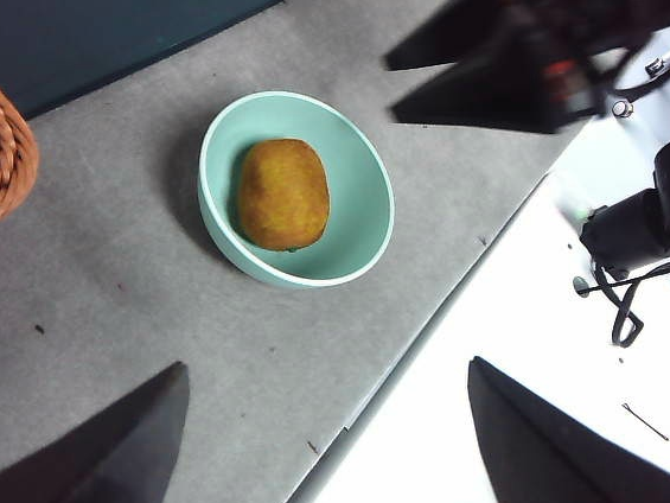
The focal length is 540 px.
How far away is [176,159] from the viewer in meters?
0.33

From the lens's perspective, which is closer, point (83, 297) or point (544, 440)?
point (544, 440)

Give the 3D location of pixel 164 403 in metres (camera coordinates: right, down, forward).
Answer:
(-0.033, 0.030, 0.105)

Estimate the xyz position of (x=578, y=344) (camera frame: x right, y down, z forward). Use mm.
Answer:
(201, 77, 451)

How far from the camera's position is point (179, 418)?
115 mm

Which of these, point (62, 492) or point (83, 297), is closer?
point (62, 492)

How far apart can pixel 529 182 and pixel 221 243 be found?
1.048ft

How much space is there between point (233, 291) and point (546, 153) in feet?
1.15

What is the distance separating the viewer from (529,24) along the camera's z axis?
23.1cm

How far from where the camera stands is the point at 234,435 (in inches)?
11.57

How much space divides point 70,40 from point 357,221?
203 millimetres

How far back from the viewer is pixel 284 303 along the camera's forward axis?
337 mm

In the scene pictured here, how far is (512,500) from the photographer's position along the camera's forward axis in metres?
0.10

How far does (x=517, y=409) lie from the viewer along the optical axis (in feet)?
0.31

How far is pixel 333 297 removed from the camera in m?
0.36

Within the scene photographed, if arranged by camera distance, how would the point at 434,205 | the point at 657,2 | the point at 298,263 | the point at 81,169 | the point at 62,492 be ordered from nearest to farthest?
the point at 62,492
the point at 657,2
the point at 81,169
the point at 298,263
the point at 434,205

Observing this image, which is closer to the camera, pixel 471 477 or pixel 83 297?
pixel 83 297

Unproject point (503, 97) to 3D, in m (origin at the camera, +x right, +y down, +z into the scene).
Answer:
(0.076, -0.070, 0.246)

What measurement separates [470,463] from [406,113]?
23.4 centimetres

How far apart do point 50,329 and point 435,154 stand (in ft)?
1.02

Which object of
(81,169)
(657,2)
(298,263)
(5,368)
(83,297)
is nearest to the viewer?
(657,2)

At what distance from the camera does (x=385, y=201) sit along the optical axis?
33.5 cm

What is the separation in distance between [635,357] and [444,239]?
0.22 m
